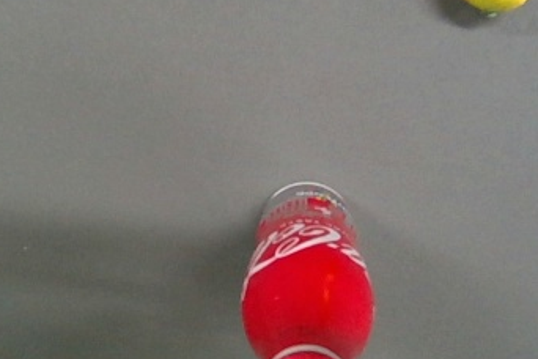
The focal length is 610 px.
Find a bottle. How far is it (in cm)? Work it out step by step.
Location: (305, 293)
Endpoints: (244, 326), (370, 326)
Size in pixels = 370 - 244 = 126 px
Actual size ~ 4.4 cm
Depth = focal length * actual size / size in pixels = 610 * 4.4 / 126 = 21.3 cm
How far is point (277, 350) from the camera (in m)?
0.183
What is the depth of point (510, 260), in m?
0.341
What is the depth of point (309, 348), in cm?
17.6
